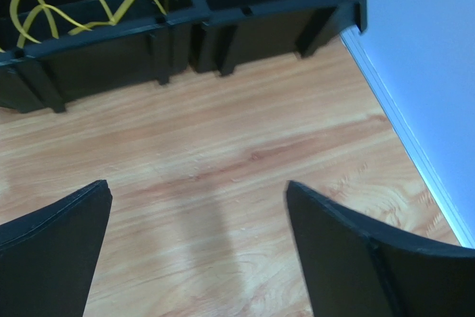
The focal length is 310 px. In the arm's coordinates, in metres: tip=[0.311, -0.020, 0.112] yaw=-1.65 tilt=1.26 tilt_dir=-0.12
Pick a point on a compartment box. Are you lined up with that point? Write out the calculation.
Compartment box: pixel (106, 59)
Where the gripper would land, going straight down: (183, 223)
Error right in the picture ≈ -0.060 m
Error up in the picture ≈ 0.102 m
Picture right, in the arm's axes = (cos(yaw), sin(yaw)) = (cos(-1.65), sin(-1.65)) = (-0.079, -0.997)
Picture up, in the arm's axes = (-sin(yaw), cos(yaw)) = (0.997, -0.079)
Move = error right × picture right + error up × picture up = -0.060 × (-0.079, -0.997) + 0.102 × (0.997, -0.079) = (0.106, 0.052) m
New position = tip + move = (0.311, -0.020) + (0.106, 0.052) = (0.417, 0.032) m
Distance to move = √(0.106² + 0.052²) = 0.118 m
Lined up (within 0.02 m)? 0.118 ≥ 0.02, so no
